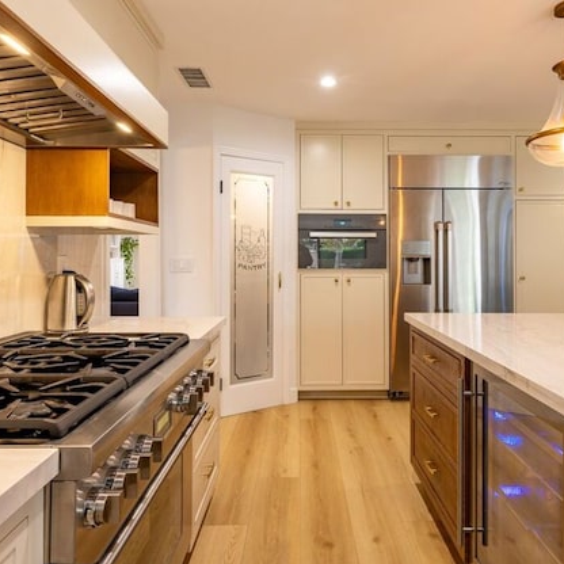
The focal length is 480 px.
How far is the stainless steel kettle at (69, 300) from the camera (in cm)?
192.9
